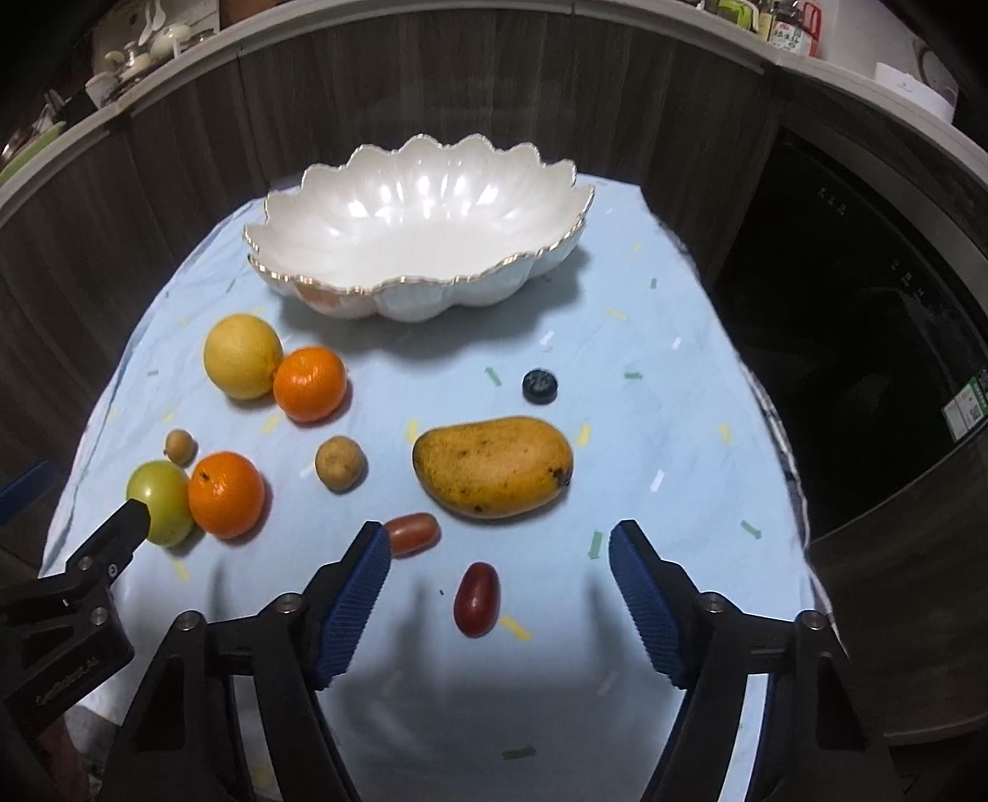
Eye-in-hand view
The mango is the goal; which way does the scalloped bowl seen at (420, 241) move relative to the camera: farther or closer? closer
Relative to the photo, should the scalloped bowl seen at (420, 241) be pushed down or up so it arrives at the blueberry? down
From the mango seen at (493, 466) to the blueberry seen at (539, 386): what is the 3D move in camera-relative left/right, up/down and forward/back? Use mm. right: 26 mm, up: 40 mm, forward: 52 mm
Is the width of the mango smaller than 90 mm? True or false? true
